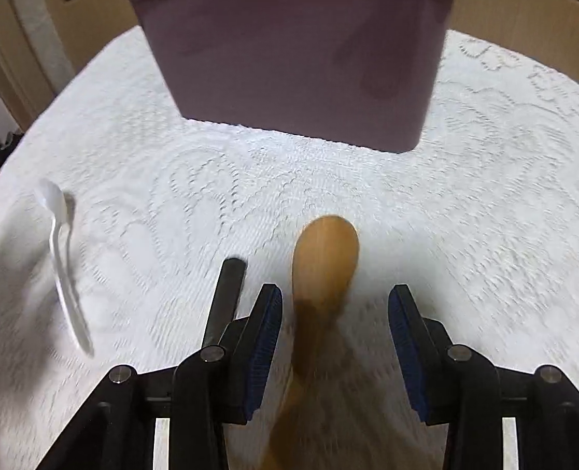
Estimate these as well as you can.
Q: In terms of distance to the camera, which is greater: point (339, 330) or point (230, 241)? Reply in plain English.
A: Point (230, 241), it's more distant.
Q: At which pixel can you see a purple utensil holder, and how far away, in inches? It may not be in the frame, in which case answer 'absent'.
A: (295, 48), 5 inches
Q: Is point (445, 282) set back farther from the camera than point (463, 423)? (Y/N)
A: Y
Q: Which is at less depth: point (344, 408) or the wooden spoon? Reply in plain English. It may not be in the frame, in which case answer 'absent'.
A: Point (344, 408), by the look of it.
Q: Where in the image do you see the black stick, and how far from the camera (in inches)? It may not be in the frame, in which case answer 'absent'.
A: (228, 293), 6 inches
